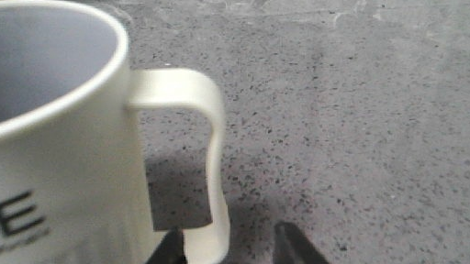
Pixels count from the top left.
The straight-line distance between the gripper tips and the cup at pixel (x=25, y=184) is 5.4 centimeters.
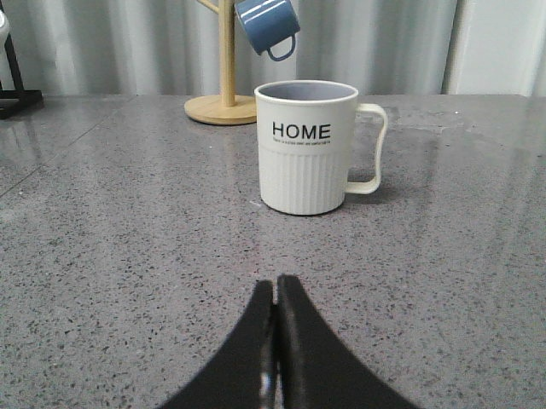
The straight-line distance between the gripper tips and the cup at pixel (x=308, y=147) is 21.5 centimeters.
